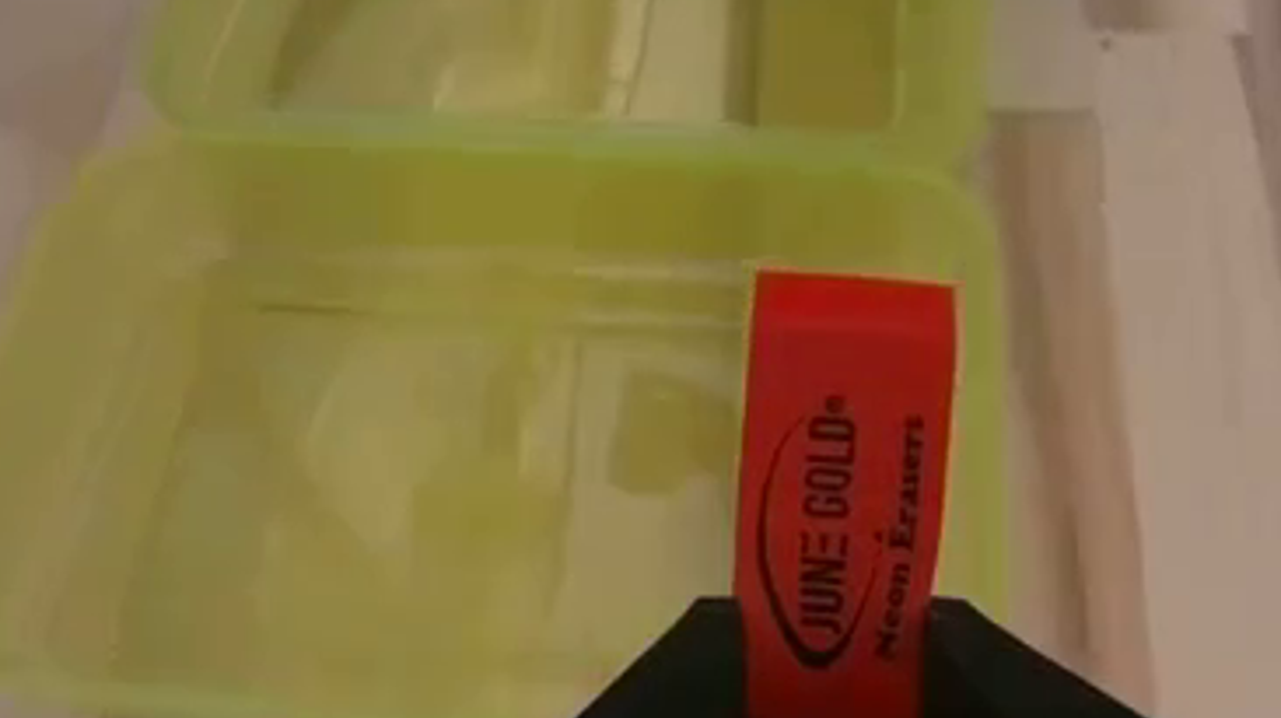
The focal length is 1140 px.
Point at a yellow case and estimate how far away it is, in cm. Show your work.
Pixel: (467, 422)
Edges: (15, 280), (999, 280)
Size in pixels = 999 − 15 = 984 px
Real size ≈ 22.3 cm
Depth = focal length × real size / size in pixels = 1140 × 22.3 / 984 = 25.8 cm
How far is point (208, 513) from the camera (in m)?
0.26
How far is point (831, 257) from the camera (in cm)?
27.9
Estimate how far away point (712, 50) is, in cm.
31.7
